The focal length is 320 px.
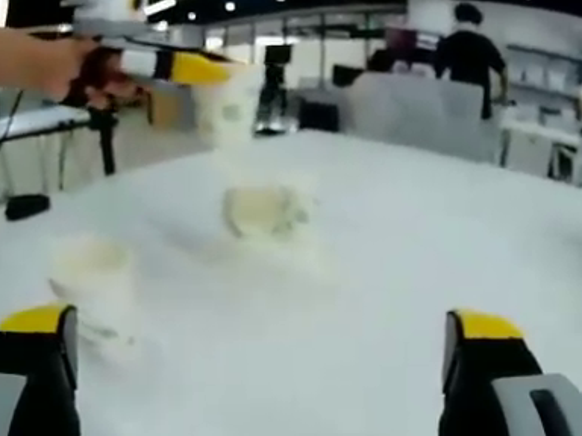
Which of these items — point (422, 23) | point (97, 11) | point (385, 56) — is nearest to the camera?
point (97, 11)

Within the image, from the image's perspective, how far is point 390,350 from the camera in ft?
0.897

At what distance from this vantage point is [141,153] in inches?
146.87

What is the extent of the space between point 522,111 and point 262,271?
492.3 cm

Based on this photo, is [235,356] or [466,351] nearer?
[466,351]

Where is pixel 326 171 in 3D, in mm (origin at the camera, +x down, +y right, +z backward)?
(-110, 87, -771)

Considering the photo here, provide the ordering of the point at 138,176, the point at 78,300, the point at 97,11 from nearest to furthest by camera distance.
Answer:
1. the point at 78,300
2. the point at 97,11
3. the point at 138,176

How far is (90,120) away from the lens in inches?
22.59

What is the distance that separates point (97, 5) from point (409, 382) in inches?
17.91

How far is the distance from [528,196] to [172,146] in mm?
4274

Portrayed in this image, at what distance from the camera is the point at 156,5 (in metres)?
4.515

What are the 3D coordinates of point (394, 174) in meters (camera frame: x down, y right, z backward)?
(-0.102, 0.263, -0.777)

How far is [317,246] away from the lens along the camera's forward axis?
0.448 meters

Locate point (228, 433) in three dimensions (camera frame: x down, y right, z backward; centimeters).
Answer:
(15.8, -3.9, -19.0)

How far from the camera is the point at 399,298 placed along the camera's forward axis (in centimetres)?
34.4

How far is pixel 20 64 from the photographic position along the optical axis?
21.9cm

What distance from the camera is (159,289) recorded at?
0.332 meters

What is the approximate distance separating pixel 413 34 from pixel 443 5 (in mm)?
2344

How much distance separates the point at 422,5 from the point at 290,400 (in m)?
5.565

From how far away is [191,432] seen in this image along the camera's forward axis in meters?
0.186

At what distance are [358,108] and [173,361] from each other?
114.3 centimetres

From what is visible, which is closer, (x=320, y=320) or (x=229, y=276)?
(x=320, y=320)

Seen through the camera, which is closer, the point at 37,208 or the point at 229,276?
the point at 229,276
